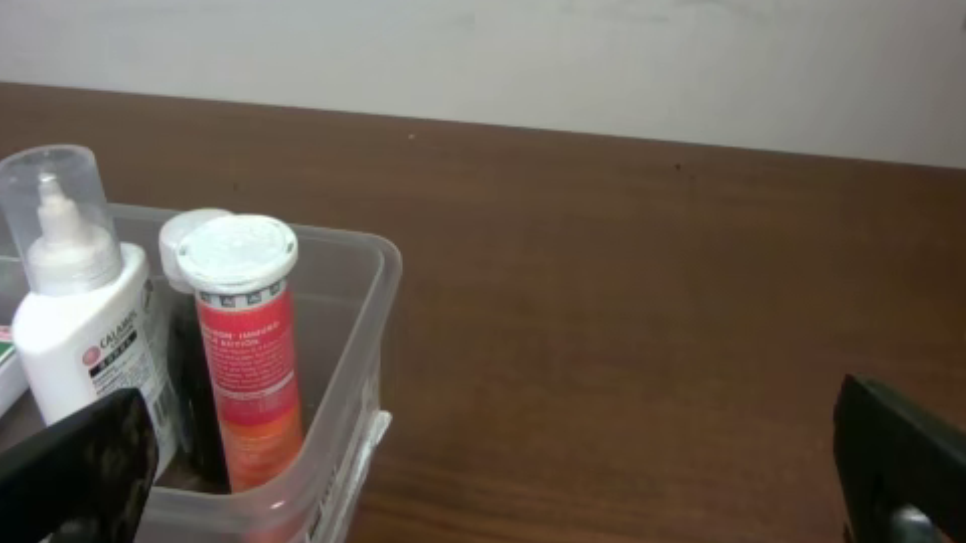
Could you tell me the width of the white cap located at (240,250), in cm? Digits only. 3.3
Pick the farther one: the white cap located at (240,250) or the white bottle. white bottle
Estimate how far the white bottle located at (87,326) lies from the white cap located at (240,250) in the physical scene. (Unit: cm) Digits only. 8.0
